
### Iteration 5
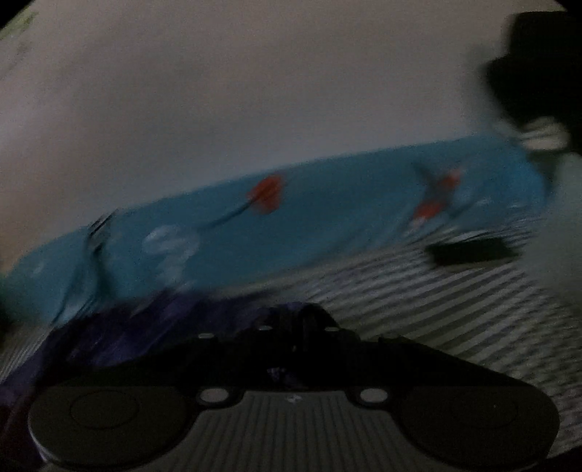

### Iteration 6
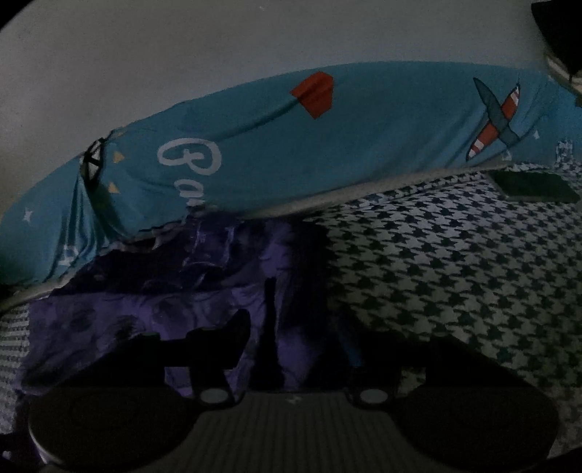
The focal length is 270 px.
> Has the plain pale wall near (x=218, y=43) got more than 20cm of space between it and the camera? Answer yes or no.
Yes.
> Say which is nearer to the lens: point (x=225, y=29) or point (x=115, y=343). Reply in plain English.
Point (x=115, y=343) is the nearer one.
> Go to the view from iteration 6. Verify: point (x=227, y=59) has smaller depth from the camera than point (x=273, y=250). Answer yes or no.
No.
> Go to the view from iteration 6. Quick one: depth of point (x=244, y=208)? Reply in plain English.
Depth: 34.0cm.
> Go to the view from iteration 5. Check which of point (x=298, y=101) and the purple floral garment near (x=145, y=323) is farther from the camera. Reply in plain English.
It would be point (x=298, y=101).
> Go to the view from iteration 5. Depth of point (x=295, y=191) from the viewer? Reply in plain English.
41.8cm from the camera.
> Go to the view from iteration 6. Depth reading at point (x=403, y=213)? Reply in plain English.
I'd estimate 28.5cm.
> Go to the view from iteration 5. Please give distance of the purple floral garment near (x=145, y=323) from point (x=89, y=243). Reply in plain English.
Around 20.6cm.
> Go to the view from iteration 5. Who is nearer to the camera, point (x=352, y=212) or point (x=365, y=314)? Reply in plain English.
Point (x=365, y=314) is nearer the lens.
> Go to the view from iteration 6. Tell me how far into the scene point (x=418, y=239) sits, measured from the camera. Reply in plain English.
Roughly 25.5cm from the viewpoint.
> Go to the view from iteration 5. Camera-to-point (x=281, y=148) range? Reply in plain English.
46.6cm.
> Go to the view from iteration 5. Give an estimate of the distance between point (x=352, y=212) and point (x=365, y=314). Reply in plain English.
Looks like 17.8cm.
